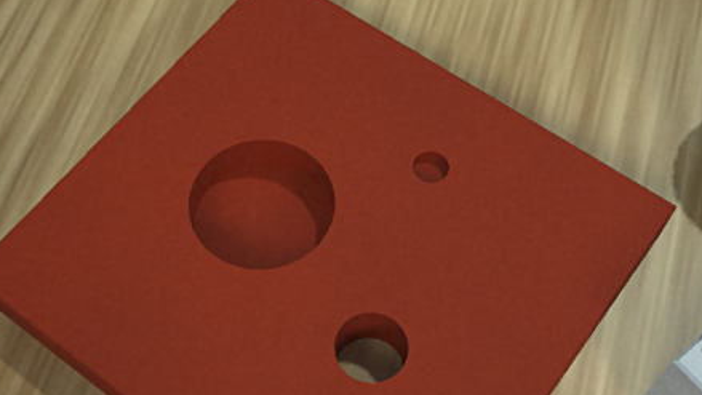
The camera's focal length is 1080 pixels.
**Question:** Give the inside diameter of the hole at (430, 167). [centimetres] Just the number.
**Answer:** 1

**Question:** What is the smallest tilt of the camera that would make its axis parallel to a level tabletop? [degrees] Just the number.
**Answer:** 62

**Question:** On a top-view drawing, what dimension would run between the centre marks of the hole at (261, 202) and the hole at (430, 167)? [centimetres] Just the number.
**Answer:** 4

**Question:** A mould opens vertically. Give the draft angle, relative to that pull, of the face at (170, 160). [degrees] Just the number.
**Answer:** 90

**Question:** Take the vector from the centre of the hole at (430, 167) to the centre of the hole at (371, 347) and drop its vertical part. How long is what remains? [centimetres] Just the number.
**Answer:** 5

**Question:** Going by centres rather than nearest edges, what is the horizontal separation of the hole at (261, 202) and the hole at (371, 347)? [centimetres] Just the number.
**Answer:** 5

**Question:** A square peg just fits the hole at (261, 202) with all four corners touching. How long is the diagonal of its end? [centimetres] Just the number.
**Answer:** 4

